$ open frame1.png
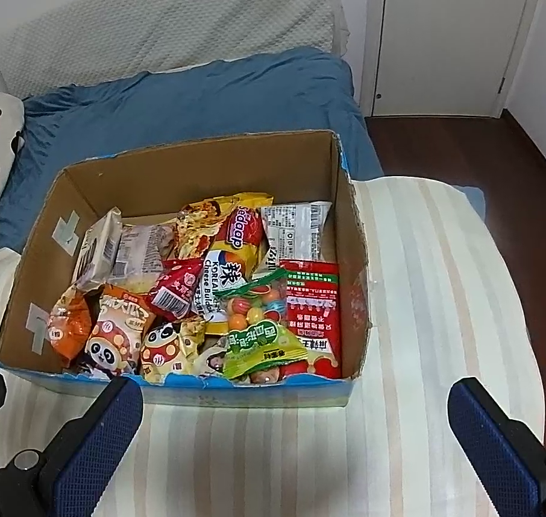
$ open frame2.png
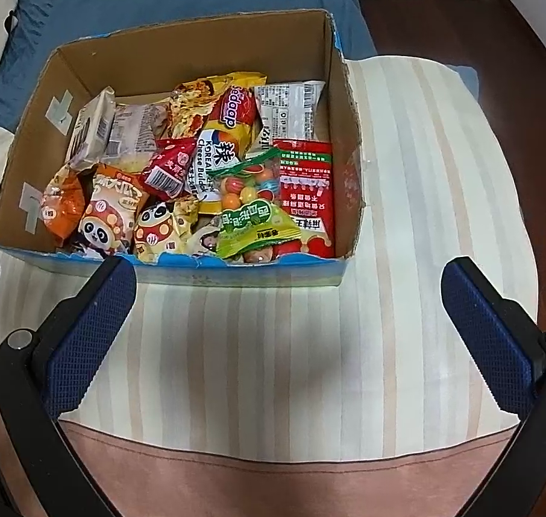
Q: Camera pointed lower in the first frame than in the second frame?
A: no
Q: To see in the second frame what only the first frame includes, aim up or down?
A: up
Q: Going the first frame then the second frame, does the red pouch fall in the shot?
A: no
